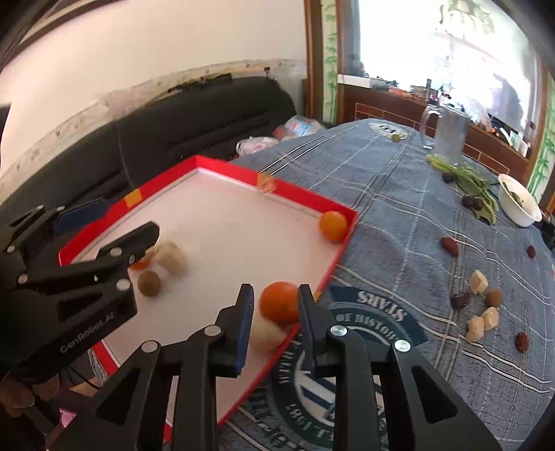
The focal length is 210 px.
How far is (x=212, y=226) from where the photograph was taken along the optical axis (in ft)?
0.77

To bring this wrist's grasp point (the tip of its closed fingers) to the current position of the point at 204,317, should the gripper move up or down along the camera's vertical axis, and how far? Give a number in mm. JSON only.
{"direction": "down", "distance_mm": 30}

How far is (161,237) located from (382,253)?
246 mm

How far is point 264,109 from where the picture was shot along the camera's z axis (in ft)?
3.39

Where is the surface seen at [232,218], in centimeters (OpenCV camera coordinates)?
(-4.8, -1.8, 24.2)

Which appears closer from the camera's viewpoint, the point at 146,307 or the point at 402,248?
the point at 146,307

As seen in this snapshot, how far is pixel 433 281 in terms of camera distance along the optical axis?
0.17m

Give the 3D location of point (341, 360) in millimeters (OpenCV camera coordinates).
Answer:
(23, 43, 61)

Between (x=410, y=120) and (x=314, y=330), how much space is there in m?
1.19

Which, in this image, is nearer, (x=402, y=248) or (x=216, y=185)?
(x=402, y=248)

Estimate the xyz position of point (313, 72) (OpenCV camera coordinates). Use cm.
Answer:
(26.2, -109.7, 112.3)

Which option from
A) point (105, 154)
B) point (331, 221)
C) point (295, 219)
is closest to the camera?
point (331, 221)

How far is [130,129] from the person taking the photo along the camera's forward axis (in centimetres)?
65.8

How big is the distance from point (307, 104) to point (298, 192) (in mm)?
1432

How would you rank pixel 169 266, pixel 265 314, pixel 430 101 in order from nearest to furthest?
pixel 265 314, pixel 169 266, pixel 430 101

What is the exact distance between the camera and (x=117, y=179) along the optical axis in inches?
26.39

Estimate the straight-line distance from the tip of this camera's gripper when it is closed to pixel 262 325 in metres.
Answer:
0.03

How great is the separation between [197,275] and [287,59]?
1665mm

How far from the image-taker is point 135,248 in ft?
0.37

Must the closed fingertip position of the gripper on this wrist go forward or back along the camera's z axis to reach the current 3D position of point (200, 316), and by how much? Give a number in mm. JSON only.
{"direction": "forward", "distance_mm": 28}

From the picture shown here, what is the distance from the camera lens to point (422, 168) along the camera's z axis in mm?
351

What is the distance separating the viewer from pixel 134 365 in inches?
1.91

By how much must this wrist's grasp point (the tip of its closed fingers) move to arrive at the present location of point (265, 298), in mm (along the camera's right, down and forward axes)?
(-8, 9, 17)

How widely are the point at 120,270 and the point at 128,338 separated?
0.09 meters

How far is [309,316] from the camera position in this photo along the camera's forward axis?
85mm

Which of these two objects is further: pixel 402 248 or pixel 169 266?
pixel 402 248

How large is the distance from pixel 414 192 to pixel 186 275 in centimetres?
33.9
